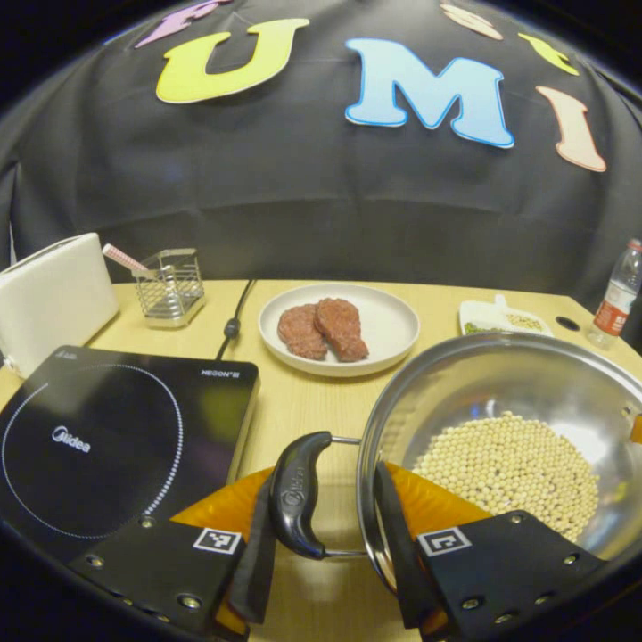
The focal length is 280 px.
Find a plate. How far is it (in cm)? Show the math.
Location: (390, 324)
Endpoints: (260, 330), (419, 330)
Apparent size = 419 - 260 = 159 px
Real size ≈ 21.5 cm
Depth = focal length * real size / apparent size = 280 * 21.5 / 159 = 37.9 cm
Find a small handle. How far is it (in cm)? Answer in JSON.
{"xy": [295, 471], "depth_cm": 11.4}
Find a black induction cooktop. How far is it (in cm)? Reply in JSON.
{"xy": [117, 435], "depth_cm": 15.9}
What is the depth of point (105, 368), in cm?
21.6
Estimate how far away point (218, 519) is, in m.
0.08
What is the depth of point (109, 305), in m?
0.39
